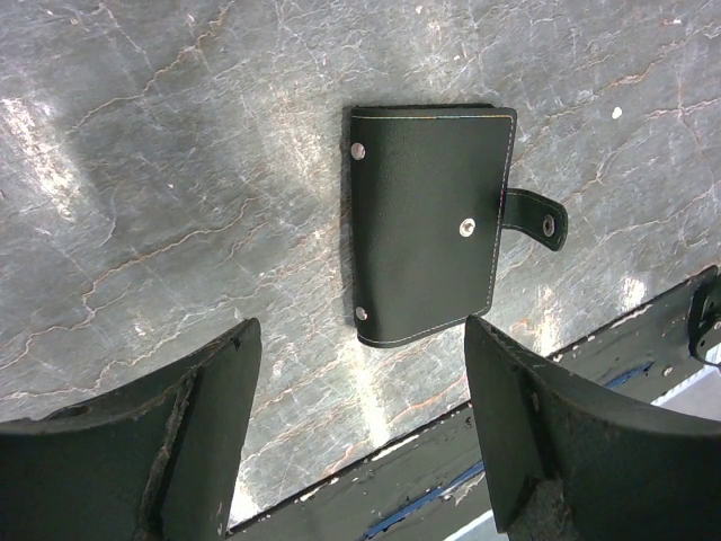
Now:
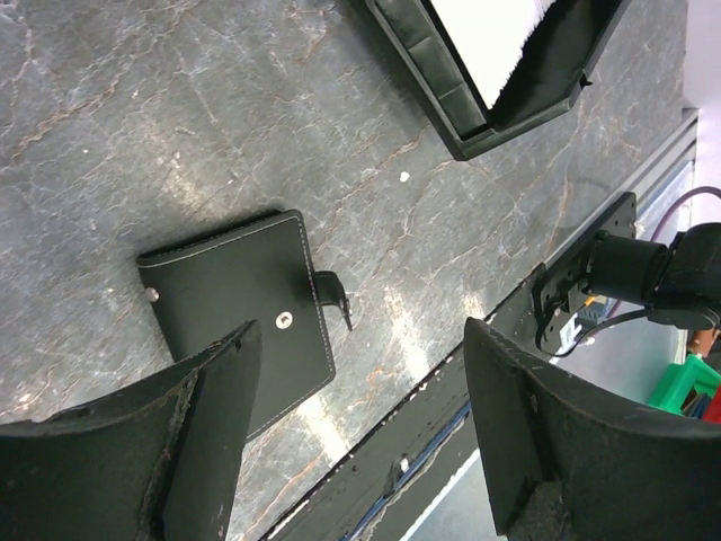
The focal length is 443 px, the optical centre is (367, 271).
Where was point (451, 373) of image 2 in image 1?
[587, 354]
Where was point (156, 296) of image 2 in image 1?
[361, 155]
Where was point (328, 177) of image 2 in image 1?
[546, 86]
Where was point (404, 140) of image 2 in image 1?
[631, 69]
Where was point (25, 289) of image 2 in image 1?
[249, 107]
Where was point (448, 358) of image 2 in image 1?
[591, 337]
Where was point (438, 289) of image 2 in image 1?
[607, 254]
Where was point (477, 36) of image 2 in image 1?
out of view
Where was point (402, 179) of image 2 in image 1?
[614, 115]
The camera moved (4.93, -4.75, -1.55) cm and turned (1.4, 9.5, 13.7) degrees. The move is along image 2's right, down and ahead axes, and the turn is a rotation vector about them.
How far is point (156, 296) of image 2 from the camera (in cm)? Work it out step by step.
Same point in image 1: (361, 155)
Lens distortion: small
Without the rotation = (361, 155) rotated by (-1.4, -9.5, -13.7) degrees = (261, 178)
Parallax in y = 178 − 296 = -118 px
Pixels from centre = 178 − 271 = -93 px
Depth = (focal length × move down − pixels from centre × move ahead) ÷ parallax = (443 × (-4.75) − (-93) × (-1.55)) ÷ (-118) = (-2104.25 − 144.15) ÷ (-118) = -2248.4 ÷ (-118) = 19.1 cm
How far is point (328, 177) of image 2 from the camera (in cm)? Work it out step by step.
Same point in image 1: (546, 86)
Lens distortion: small
Without the rotation = (546, 86) rotated by (-1.4, -9.5, -13.7) degrees = (420, 79)
Parallax in y = 79 − 177 = -98 px
Pixels from centre = 79 − 271 = -192 px
Depth = (focal length × move down − pixels from centre × move ahead) ÷ parallax = (443 × (-4.75) − (-192) × (-1.55)) ÷ (-98) = (-2104.25 − 297.6) ÷ (-98) = -2401.85 ÷ (-98) = 24.5 cm
